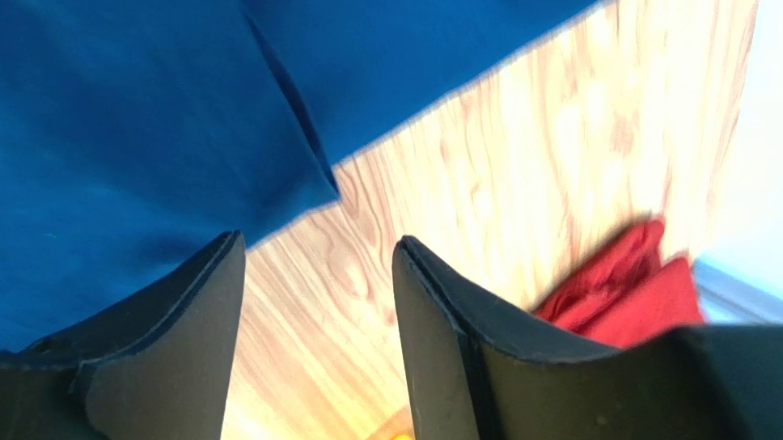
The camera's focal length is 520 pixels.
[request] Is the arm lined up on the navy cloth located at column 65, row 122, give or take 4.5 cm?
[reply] Nope.
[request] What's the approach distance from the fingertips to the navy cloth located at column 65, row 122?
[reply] 0.017 m.
